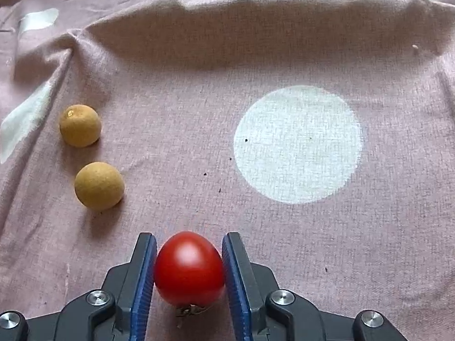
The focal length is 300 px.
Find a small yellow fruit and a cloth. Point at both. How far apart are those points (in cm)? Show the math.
Small yellow fruit: pixel (97, 182), depth: about 14.6 cm
Cloth: pixel (304, 31), depth: about 15.7 cm
Difference across the image: about 14.4 cm
Depth difference = 15.7 - 14.6 = 1.1 cm
Distance = sqrt(difference across the image^2 + depth difference^2) = sqrt(14.4^2 + 1.1^2) = 14.4 cm
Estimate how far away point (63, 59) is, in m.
0.190
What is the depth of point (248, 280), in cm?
8.5
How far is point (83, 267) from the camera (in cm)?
14.6
